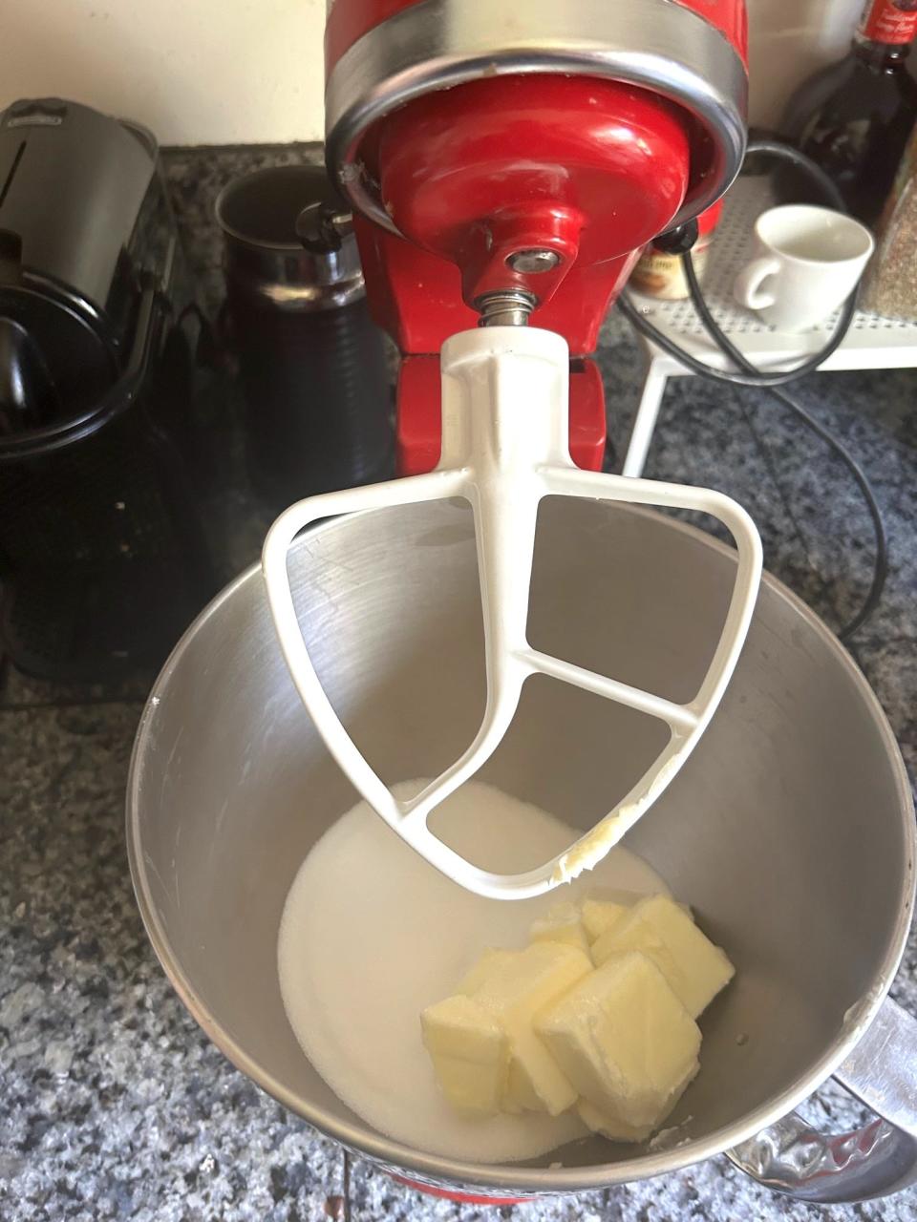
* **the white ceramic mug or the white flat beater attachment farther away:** the white ceramic mug
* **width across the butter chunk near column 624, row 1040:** 49 mm
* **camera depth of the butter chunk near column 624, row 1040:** 500 mm
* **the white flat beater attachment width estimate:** 156 mm
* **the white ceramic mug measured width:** 59 mm
